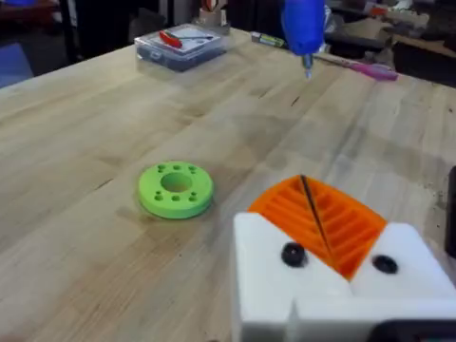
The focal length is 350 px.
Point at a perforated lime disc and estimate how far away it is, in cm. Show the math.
Location: (175, 181)
Edge pixels: (139, 190), (213, 190)
Apparent span = 213 - 139 = 74 px
True span: about 8.6 cm
Depth = focal length * true span / apparent span = 350 * 8.6 / 74 = 40.7 cm
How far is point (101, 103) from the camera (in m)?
0.592
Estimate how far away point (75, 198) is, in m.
0.404
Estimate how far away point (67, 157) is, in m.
0.464
